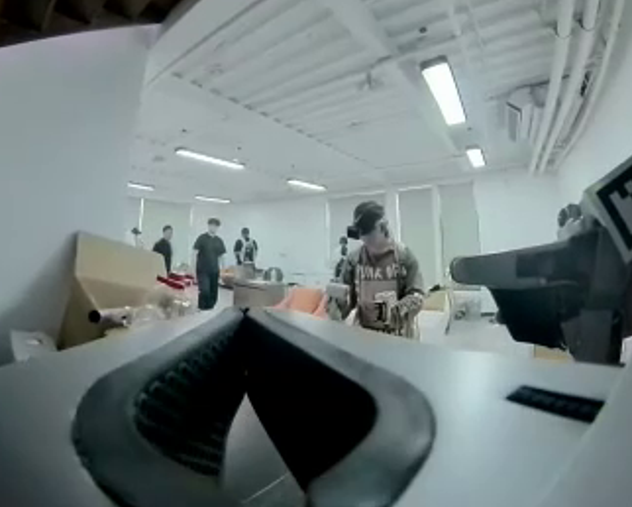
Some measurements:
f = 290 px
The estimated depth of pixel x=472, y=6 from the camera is 145cm.
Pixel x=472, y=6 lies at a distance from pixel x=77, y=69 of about 244cm.
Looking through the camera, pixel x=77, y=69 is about 97cm away.
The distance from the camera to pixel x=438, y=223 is 575cm.
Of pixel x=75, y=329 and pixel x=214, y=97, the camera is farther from pixel x=214, y=97.
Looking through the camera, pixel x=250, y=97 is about 259cm away.
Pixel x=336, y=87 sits 247cm from the camera.
